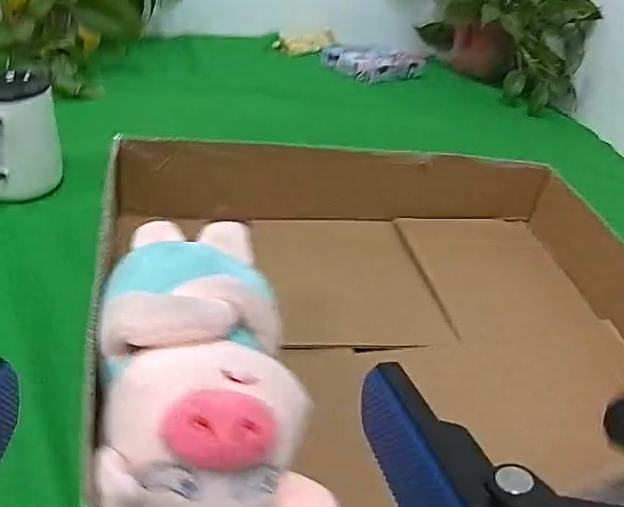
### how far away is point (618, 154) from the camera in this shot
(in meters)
approx. 0.948 meters

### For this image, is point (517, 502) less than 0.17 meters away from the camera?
yes

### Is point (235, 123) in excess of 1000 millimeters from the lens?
no

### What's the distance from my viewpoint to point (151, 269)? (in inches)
approx. 10.5 inches

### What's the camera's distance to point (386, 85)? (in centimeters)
approx. 97.4 centimeters

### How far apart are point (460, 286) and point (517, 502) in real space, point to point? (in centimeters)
approx. 40.9 centimeters

